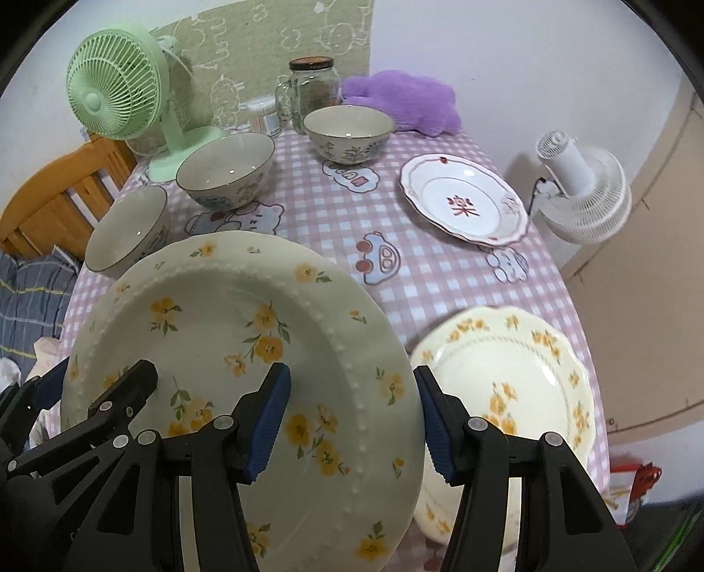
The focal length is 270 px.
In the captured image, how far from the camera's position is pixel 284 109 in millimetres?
360

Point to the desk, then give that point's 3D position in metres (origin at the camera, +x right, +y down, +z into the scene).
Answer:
(335, 220), at (-0.017, -0.094, 0.305)

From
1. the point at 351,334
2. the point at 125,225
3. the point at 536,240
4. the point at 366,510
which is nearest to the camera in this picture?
the point at 366,510

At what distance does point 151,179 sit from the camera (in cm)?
35.9

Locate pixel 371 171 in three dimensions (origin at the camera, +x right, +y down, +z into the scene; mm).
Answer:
(31, -184, 354)

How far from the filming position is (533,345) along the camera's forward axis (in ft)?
0.704

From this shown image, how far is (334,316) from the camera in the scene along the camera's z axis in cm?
11.3

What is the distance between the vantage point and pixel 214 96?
1.228ft

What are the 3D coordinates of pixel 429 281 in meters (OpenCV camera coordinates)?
(0.082, -0.021, 0.269)

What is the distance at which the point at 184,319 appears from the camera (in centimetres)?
13.2

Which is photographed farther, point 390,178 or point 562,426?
point 390,178

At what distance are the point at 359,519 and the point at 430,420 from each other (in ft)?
0.156

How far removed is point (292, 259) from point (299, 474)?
99 millimetres

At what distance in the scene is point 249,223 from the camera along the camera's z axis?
0.996 feet

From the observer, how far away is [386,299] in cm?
25.8

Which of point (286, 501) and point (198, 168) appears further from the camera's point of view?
point (198, 168)

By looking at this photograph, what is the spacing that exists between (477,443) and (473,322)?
16.3cm

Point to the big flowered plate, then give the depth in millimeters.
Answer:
(238,335), 130 millimeters

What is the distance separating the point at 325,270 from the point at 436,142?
43.4cm
